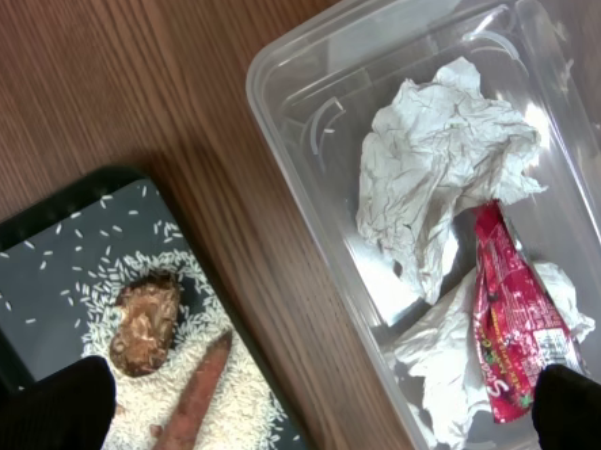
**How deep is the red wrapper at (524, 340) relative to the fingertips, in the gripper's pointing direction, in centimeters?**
14.4 centimeters

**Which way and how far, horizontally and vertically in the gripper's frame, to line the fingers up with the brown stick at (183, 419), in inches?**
left 3.7 inches, down 6.6 inches

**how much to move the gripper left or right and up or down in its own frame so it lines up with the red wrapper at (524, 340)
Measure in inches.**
right 4.9 inches, down 4.4 inches

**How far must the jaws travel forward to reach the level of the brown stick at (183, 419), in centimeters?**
13.2 centimeters

